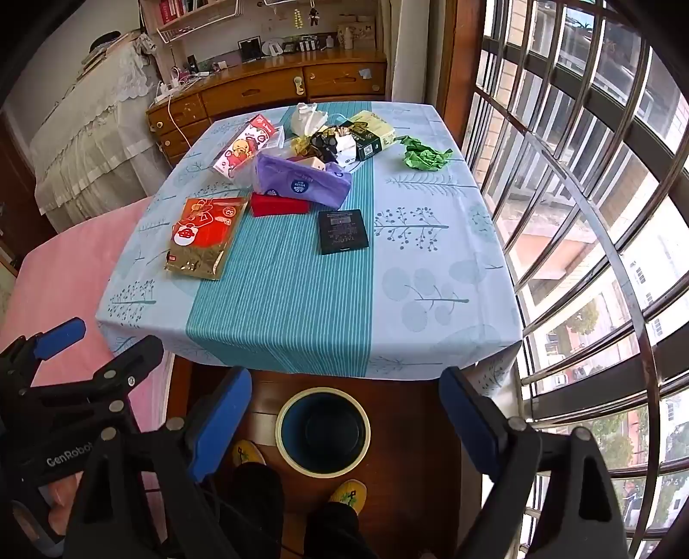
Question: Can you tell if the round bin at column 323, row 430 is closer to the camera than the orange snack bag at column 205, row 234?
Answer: no

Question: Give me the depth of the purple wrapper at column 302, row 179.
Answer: around 293 millimetres

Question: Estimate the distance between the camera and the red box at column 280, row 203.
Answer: around 318 millimetres

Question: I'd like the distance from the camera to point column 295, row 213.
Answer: around 327 millimetres

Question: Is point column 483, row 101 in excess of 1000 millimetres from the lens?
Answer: no

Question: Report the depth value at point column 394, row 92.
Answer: around 686 millimetres

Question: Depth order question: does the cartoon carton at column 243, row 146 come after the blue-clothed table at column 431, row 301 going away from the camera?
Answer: yes

